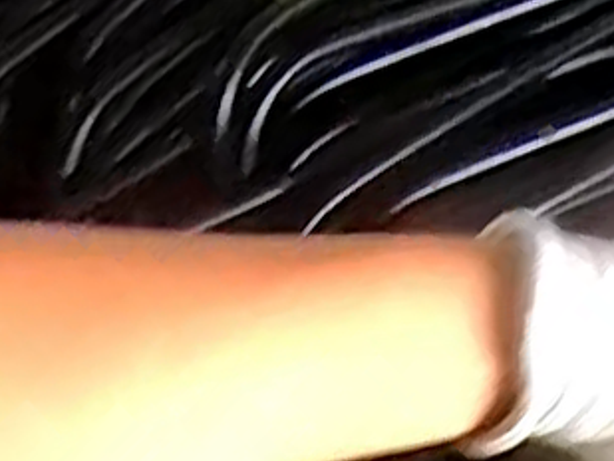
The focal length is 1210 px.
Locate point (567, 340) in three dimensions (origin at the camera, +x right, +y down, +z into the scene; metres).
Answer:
(0.060, 0.025, 0.276)

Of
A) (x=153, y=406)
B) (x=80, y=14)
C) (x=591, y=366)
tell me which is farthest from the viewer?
(x=80, y=14)

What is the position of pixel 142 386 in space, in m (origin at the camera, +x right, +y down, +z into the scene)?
(-0.034, 0.033, 0.255)

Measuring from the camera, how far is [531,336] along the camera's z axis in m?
0.269

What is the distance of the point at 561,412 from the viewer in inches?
11.41

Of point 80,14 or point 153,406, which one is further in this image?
point 80,14

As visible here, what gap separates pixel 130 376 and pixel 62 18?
11.01 inches

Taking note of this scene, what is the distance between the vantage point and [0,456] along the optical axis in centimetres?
24.4

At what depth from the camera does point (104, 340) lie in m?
0.253

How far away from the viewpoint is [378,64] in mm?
540

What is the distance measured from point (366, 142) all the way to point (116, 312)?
0.971 ft

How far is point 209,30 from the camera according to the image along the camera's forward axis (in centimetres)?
50.6

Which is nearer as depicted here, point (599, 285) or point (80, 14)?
point (599, 285)

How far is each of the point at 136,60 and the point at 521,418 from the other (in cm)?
26.9

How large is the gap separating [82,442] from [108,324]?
24 mm

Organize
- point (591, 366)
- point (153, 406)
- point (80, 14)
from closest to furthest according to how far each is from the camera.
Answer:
point (153, 406) → point (591, 366) → point (80, 14)

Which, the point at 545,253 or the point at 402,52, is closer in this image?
the point at 545,253

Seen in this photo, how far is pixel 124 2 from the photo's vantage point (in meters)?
0.506

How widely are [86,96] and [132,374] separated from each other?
0.798 ft

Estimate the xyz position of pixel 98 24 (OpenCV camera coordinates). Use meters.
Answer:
(-0.085, -0.084, 0.498)

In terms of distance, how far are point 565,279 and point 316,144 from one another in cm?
26.6

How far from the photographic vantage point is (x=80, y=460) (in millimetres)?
250

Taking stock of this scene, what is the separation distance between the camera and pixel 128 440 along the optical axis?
0.834ft
